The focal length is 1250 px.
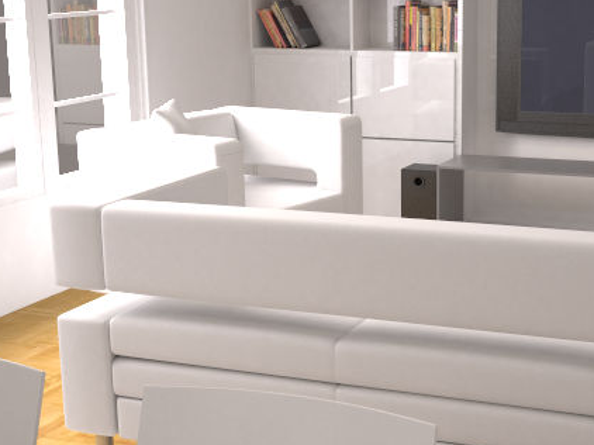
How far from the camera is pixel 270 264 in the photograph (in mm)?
3503

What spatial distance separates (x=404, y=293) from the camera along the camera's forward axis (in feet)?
11.0

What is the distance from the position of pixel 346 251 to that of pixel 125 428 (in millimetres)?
975

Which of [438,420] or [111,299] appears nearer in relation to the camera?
[438,420]

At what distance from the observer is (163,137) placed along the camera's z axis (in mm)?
5233

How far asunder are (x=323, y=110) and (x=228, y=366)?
13.4ft

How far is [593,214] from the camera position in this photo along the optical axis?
7.25 m

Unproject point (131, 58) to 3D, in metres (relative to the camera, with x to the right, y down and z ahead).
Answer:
(-0.85, -0.84, 6.53)

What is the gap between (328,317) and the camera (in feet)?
12.1

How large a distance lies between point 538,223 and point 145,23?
254cm

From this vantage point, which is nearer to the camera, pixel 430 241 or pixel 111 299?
pixel 430 241

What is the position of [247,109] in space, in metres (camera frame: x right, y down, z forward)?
(-0.24, -0.55, 6.14)

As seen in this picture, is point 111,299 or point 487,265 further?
point 111,299

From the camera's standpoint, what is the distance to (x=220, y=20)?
732 cm

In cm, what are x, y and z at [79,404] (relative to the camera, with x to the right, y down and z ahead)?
(-67, 57, 390)

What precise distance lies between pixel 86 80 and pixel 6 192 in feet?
2.64

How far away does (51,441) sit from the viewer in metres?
4.20

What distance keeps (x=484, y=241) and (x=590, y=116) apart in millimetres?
4077

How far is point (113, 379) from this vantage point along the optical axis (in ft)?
12.6

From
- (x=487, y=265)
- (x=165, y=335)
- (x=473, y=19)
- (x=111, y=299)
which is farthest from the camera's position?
(x=473, y=19)

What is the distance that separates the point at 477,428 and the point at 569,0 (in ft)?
13.8

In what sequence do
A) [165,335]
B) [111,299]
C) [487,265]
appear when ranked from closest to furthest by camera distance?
[487,265] → [165,335] → [111,299]

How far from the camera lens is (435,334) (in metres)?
3.48
